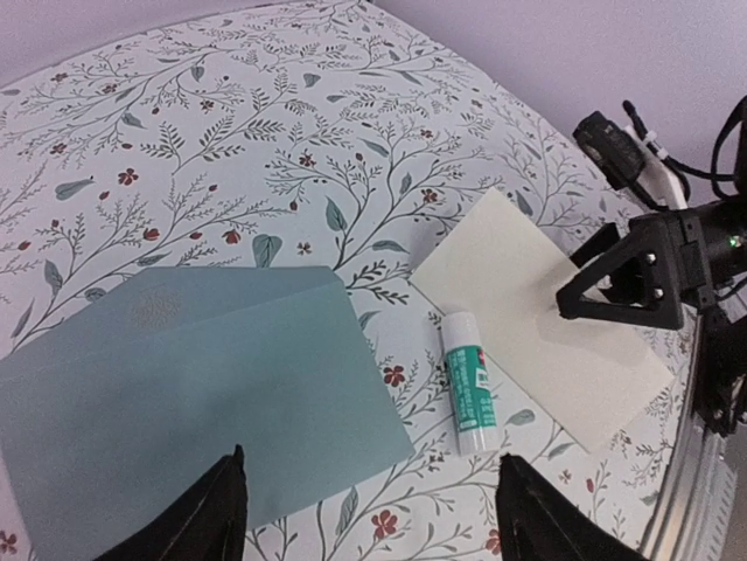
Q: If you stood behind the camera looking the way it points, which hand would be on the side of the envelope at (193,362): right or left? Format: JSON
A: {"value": "left"}
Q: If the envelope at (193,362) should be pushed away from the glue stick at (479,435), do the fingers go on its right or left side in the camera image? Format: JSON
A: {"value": "right"}
